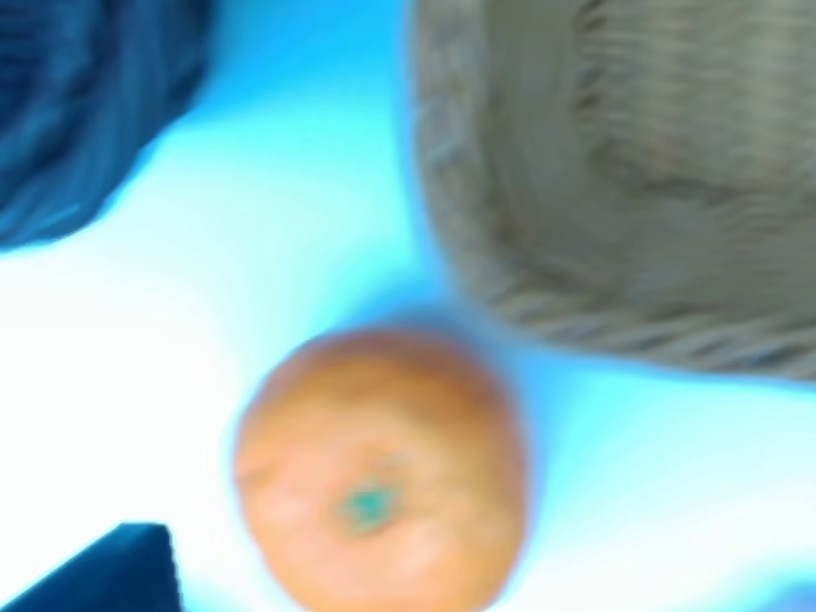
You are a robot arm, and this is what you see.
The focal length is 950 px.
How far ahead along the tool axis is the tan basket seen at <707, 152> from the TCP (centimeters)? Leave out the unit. 13.0
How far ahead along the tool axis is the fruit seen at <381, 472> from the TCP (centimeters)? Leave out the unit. 7.5
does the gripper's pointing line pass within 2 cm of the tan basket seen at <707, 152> No.
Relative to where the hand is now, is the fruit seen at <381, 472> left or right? left
